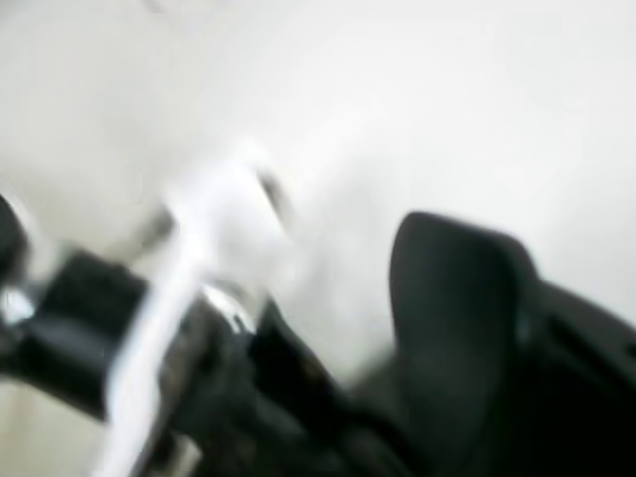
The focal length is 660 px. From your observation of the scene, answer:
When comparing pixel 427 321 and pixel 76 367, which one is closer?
pixel 427 321

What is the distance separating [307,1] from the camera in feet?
1.578

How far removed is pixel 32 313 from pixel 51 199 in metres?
0.261

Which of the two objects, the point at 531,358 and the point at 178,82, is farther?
the point at 178,82

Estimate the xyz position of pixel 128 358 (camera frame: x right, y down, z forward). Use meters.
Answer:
(-0.055, 0.035, 0.182)

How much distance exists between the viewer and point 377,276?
1.080ft

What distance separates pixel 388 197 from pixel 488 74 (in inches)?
3.73

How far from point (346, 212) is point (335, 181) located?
0.080 feet

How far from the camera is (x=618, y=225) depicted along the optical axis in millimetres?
318

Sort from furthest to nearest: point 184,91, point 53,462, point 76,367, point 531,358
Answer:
point 184,91 > point 53,462 > point 76,367 > point 531,358

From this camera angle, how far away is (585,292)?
30.2 cm

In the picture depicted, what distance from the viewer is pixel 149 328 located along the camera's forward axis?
0.607 feet

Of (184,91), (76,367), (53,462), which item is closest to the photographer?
(76,367)

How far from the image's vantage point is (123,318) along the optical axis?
0.630 feet

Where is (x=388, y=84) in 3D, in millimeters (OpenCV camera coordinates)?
(38, -90, 410)

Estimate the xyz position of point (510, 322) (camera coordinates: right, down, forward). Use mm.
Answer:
(21, 10, 79)

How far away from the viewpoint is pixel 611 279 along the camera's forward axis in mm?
303

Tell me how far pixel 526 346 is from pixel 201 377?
13.2 cm

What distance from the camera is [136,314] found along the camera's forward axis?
0.193 meters

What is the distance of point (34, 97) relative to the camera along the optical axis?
20.21 inches

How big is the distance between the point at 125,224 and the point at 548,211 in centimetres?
23.1

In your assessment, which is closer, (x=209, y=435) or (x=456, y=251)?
(x=456, y=251)

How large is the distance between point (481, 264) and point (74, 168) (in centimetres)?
40.7
